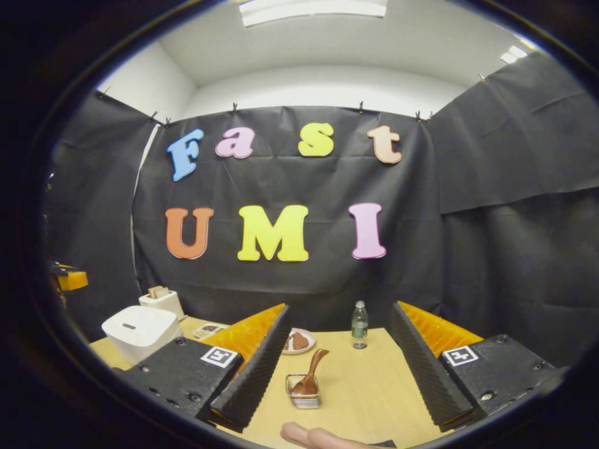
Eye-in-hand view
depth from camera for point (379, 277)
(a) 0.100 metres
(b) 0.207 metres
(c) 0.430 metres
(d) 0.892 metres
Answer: d
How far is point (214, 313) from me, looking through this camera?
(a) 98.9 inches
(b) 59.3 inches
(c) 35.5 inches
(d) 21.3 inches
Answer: c
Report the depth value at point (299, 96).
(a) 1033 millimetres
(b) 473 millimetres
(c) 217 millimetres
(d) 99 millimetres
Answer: a
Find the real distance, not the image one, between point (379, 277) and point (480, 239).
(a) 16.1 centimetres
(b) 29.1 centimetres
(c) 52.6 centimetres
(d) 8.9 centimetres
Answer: c
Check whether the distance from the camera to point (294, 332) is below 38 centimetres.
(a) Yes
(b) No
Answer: b
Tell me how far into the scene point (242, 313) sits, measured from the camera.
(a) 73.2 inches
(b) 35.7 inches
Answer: b
